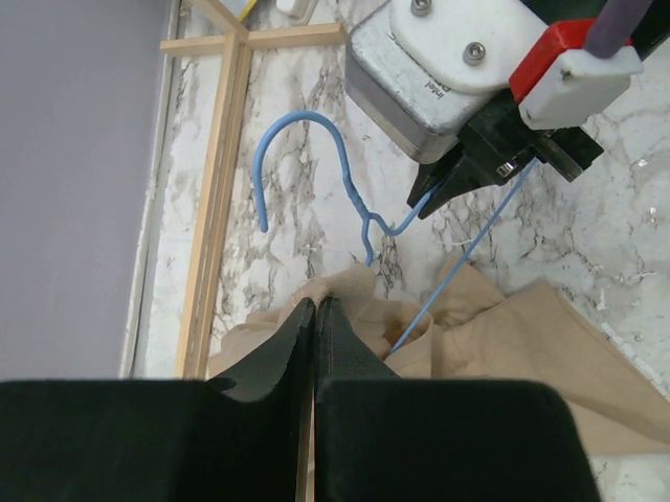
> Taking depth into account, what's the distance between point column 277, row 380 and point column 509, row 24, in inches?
4 in
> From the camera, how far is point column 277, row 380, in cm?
8 cm
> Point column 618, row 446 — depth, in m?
0.35 m
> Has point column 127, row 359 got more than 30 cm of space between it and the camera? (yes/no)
yes
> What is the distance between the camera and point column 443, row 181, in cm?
23 cm
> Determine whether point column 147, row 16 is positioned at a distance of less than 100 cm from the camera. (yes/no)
yes
